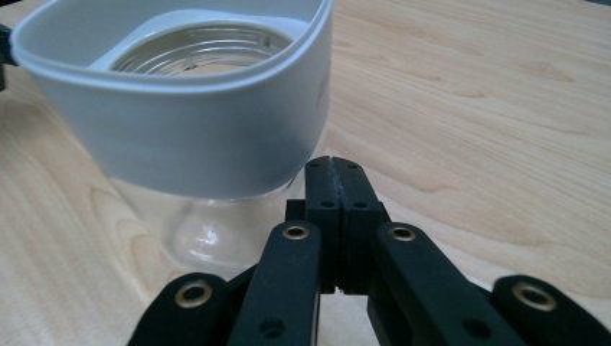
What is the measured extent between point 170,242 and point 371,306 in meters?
0.114

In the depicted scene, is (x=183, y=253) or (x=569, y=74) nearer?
(x=183, y=253)

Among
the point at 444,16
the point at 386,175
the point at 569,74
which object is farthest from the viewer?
the point at 444,16

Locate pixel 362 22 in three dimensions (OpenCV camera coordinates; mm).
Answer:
(57, -148, 307)

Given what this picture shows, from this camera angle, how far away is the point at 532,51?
271mm

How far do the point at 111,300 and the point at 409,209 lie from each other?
0.149 metres

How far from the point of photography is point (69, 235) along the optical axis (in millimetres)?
158

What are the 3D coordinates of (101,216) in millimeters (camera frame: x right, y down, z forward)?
(-108, 24, 165)

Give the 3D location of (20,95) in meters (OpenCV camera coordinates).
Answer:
(-0.214, -0.058, 0.235)

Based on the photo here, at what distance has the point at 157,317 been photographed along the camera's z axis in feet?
0.169

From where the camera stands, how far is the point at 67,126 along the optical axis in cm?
21.2

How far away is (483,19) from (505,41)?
0.043 m

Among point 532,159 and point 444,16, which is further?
point 444,16

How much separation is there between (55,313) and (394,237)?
150mm

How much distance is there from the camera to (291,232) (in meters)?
0.075

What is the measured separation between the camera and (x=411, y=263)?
0.203ft

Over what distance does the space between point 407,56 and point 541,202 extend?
0.509 ft

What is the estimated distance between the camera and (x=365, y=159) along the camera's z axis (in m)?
0.191

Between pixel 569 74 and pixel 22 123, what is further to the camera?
pixel 569 74

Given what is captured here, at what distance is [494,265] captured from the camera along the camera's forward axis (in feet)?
0.482

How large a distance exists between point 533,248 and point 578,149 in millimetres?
90

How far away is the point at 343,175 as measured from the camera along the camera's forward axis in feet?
0.324

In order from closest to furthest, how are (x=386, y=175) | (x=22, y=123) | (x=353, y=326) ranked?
1. (x=353, y=326)
2. (x=386, y=175)
3. (x=22, y=123)
